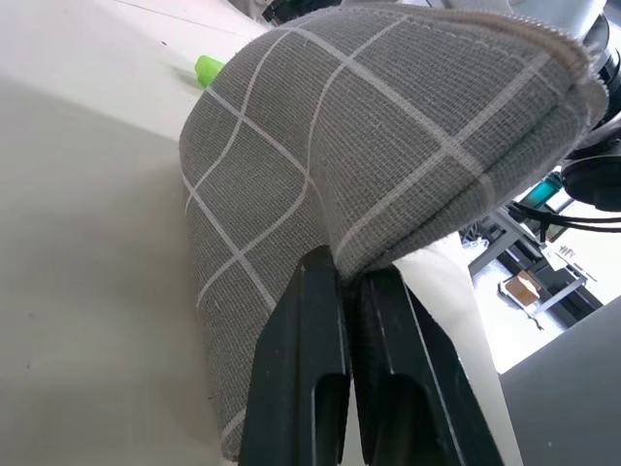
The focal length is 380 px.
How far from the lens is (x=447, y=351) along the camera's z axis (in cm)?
6.3

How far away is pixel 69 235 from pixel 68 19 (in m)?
0.181

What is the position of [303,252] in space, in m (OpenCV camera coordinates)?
(-0.001, 0.005, 0.104)

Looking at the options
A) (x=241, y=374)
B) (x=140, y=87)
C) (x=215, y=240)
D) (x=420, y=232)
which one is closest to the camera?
(x=420, y=232)

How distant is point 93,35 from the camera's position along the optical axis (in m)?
0.226

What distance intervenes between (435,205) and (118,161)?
0.425 ft

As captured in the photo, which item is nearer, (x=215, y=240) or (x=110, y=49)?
(x=215, y=240)

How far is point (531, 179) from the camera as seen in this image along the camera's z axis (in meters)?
0.076

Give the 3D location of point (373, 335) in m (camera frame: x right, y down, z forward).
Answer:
(0.011, 0.017, 0.064)

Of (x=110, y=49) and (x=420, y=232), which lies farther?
(x=110, y=49)

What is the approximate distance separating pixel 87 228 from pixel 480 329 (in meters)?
0.251

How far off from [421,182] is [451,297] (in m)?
0.230

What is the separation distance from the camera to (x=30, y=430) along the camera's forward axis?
0.077m

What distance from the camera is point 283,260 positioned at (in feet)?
0.353

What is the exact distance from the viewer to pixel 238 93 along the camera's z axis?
141 millimetres

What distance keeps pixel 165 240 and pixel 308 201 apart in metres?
0.056

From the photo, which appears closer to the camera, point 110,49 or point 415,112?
point 415,112

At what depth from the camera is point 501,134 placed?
7.0 centimetres

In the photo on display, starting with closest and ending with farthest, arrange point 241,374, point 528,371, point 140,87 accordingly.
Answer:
point 241,374, point 140,87, point 528,371

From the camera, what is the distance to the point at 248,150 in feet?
0.436

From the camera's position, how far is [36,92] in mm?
156

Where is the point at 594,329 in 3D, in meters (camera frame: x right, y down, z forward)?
(0.250, 0.083, 0.329)

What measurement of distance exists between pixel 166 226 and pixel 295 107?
6.3 centimetres
